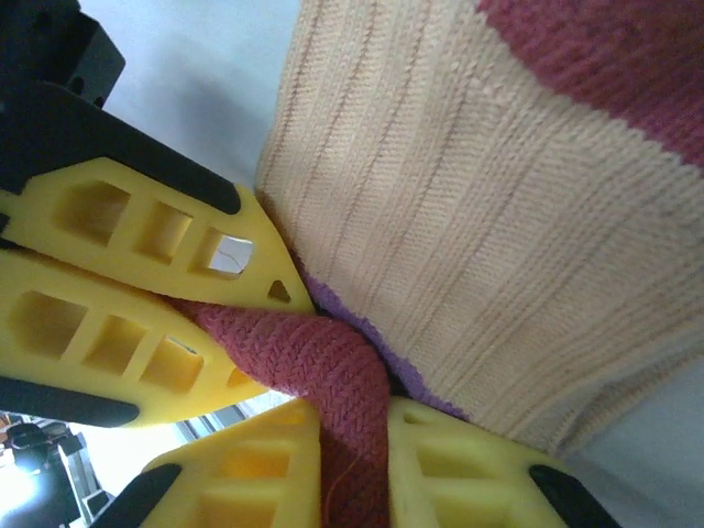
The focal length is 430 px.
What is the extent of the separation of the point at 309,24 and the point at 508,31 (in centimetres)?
4.1

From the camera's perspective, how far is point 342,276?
93 millimetres

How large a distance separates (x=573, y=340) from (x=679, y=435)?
21 millimetres

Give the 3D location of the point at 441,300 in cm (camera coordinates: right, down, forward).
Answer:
(1.6, 0.7, 7.8)

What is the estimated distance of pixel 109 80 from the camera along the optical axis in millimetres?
122

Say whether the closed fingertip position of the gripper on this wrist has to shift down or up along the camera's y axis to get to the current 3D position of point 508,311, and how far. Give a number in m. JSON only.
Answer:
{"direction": "up", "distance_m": 0.026}

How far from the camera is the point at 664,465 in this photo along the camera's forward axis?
0.067m

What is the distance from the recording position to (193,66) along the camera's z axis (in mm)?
129

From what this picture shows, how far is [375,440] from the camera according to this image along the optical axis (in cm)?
7.6

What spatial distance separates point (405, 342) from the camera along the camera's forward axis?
0.086 metres

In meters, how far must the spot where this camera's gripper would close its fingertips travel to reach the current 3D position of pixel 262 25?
0.094

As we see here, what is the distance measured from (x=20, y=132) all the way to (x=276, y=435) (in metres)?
0.064

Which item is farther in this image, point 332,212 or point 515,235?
point 332,212

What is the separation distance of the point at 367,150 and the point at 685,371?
6.0 centimetres

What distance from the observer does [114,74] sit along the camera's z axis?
12.3cm

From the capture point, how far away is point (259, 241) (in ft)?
0.305

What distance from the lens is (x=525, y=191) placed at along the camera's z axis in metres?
0.062

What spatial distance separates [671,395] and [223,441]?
6.9 cm

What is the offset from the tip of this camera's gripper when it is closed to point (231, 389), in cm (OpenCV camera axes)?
(-2.8, -0.5, 0.2)

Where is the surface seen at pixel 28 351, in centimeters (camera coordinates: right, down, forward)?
(-5.6, 1.5, 7.5)

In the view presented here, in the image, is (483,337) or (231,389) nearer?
(483,337)

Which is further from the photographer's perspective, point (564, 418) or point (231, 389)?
point (231, 389)

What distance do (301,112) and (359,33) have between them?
2.0 centimetres

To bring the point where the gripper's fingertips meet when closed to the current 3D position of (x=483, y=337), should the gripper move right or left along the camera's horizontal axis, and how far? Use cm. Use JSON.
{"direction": "right", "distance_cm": 2.2}

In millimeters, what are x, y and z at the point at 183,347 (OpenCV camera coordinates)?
(-37, 19, 97)
